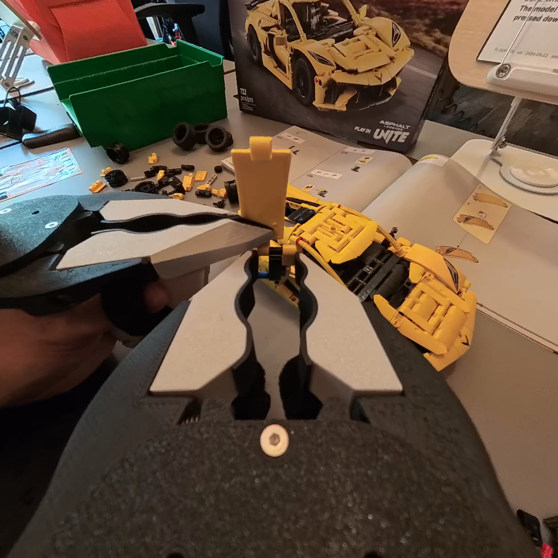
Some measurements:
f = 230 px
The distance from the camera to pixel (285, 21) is 38.7 cm.
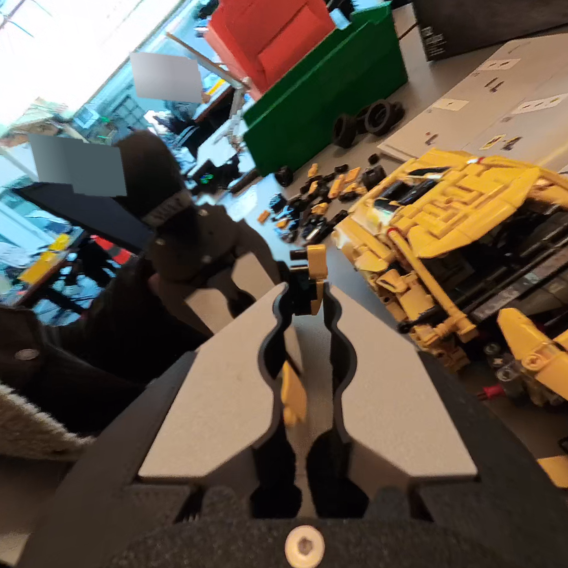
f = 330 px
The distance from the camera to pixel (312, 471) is 19.7 cm.
